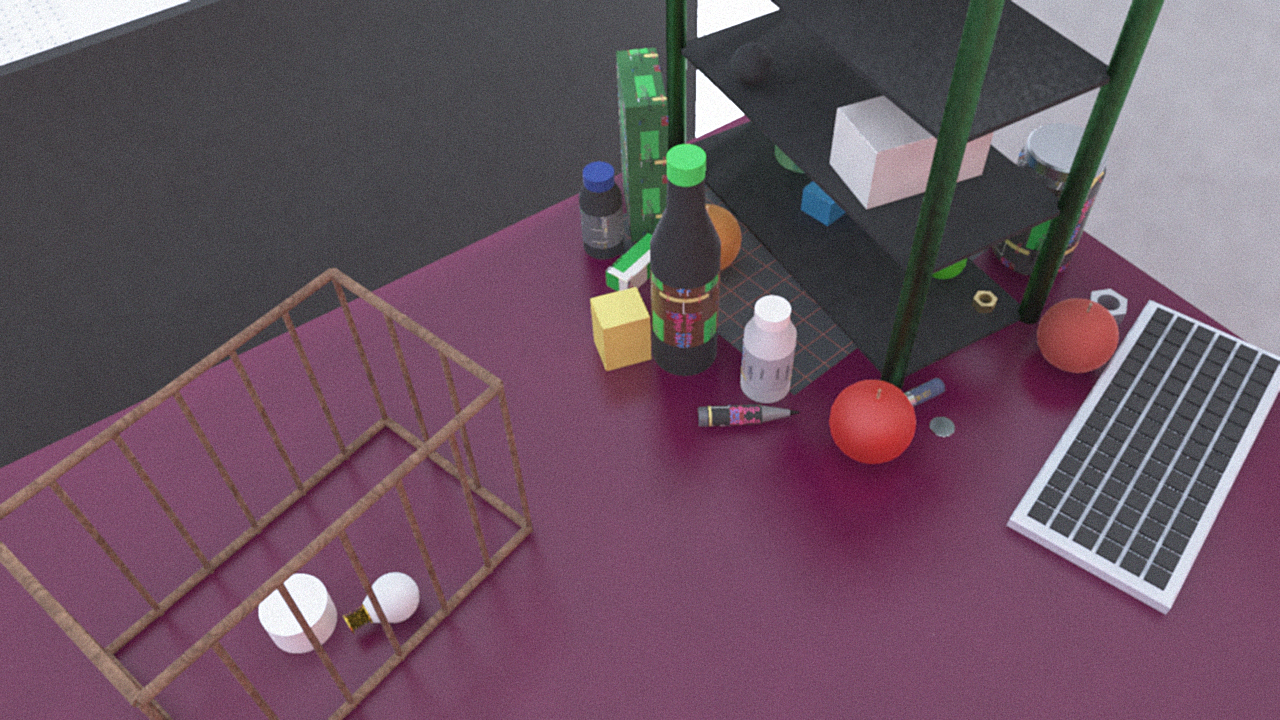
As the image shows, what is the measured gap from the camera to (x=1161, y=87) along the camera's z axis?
1.266 m

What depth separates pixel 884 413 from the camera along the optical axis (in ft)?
2.778

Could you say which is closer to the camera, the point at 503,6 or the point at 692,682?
the point at 692,682

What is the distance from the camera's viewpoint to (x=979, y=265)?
104.0 centimetres

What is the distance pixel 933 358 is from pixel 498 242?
45.2cm

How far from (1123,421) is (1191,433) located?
0.055 meters

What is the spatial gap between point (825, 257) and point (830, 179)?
5.49 inches

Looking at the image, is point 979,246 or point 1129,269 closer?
point 979,246

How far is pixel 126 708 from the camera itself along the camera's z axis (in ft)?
2.530

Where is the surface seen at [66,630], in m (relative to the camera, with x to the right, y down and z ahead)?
(-0.331, 0.156, 0.601)

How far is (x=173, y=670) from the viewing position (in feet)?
1.912

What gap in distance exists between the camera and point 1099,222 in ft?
4.732

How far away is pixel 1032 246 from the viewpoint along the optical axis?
0.994 m

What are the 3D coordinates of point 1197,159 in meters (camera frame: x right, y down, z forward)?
(0.681, -0.245, 1.270)

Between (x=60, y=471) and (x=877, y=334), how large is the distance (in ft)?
2.226

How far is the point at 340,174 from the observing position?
4.291 feet

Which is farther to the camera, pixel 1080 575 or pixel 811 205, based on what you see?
pixel 811 205
